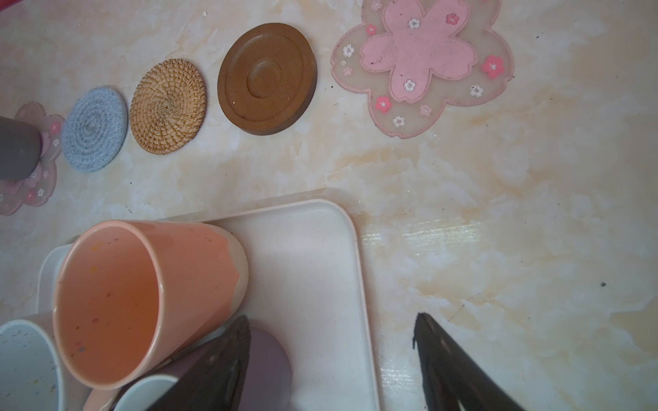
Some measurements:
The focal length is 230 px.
Prompt: Left or right of the claw is the grey-blue coaster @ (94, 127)?
(a) right
(b) left
Response: b

Prompt: Vertically, in the tool's frame, how far is it from the tool tip's line to the grey-blue coaster?
(a) 35 mm up
(b) 35 mm down
Response: a

Prompt: how far r the fingers from the tray @ (305, 300)
(a) 444 mm
(b) 224 mm
(c) 882 mm
(d) 113 mm
Response: d

Prompt: How far is the grey-blue coaster in front of your fingers, counting only the gripper's forward direction?
(a) 234 mm
(b) 128 mm
(c) 785 mm
(d) 428 mm
Response: a

